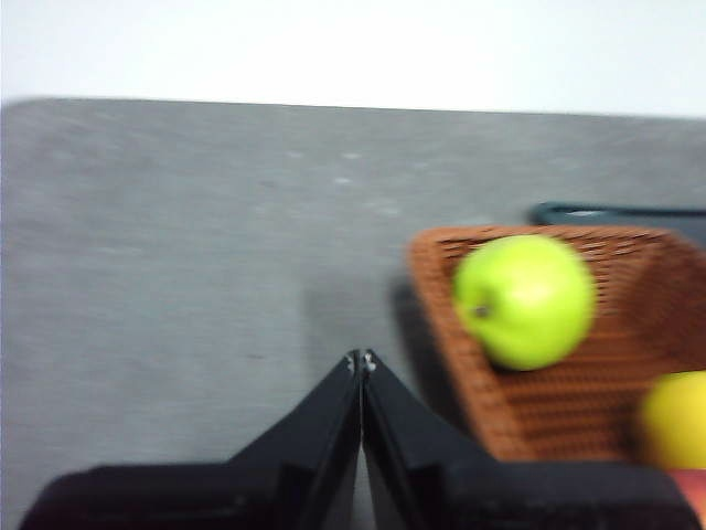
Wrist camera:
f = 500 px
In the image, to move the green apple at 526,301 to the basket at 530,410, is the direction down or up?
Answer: Down.
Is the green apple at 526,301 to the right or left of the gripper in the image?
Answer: Right.
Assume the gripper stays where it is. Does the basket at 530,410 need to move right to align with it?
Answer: No.
